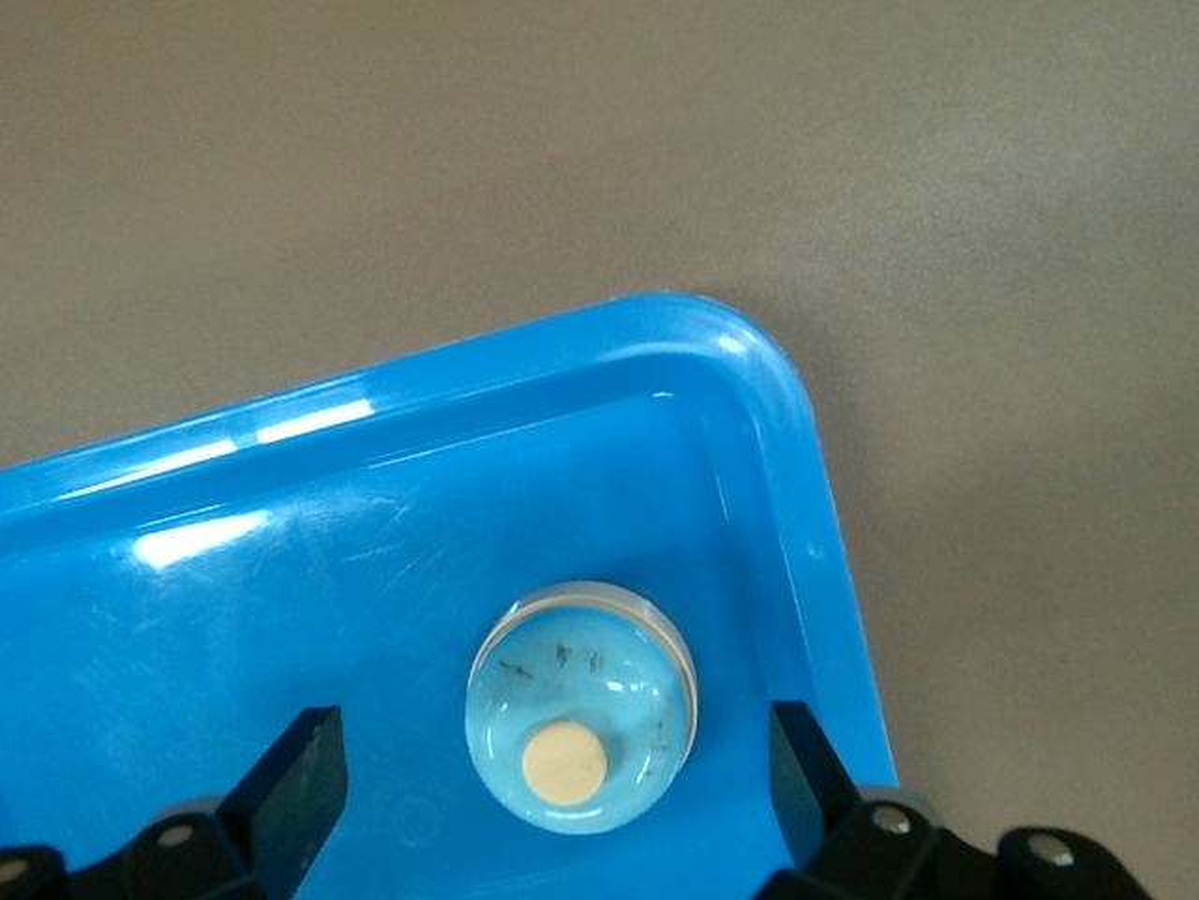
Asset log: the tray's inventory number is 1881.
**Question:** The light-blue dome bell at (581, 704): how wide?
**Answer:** Approx. 6.1 cm.

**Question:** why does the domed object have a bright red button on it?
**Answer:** The button on the domed object is actually cream-coloured, not red.

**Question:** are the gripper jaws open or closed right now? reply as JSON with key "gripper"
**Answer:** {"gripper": "open"}

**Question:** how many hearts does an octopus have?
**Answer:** An octopus has three hearts.

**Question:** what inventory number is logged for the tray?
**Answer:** The tray's inventory number is logged as 1881.

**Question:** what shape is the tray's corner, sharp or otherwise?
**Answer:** Rounded

